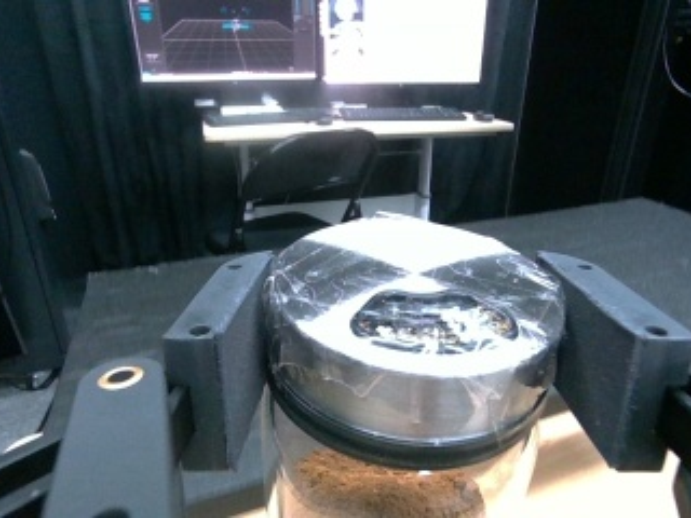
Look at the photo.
Locate the jar lid and estimate the distance from the camera (cm). Answer 'unknown' if you can't see it.
<415, 292>, 8 cm

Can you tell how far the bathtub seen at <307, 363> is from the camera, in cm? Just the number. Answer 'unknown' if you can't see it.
unknown

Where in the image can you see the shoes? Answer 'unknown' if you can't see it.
unknown

